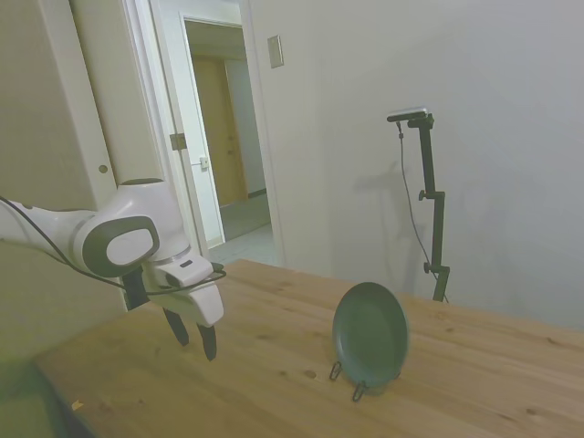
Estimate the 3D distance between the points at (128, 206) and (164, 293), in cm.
19.7
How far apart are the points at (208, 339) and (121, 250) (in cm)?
24.2
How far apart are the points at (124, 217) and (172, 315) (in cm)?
25.4
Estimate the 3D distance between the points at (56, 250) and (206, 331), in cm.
27.8
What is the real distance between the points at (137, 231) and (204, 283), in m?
0.142
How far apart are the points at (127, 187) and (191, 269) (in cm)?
16.5
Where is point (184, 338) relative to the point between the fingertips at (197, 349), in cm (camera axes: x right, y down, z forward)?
-3.2, -1.4, 2.2
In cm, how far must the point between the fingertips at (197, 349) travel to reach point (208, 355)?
5.1
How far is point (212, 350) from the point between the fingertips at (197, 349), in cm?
5.2
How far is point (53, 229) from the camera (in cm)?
55.8
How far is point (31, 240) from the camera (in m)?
0.535
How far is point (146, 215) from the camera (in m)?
0.558
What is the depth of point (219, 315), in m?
0.612
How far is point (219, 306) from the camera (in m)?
0.612
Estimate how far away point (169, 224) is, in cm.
58.7
